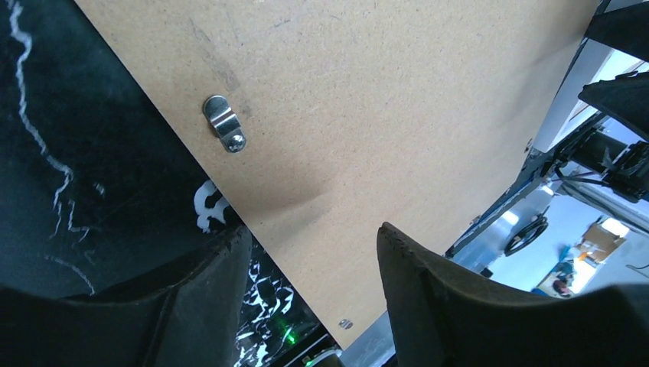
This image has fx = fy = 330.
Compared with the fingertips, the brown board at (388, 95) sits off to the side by 3.5 cm right.
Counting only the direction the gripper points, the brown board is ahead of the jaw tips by 4.8 cm.
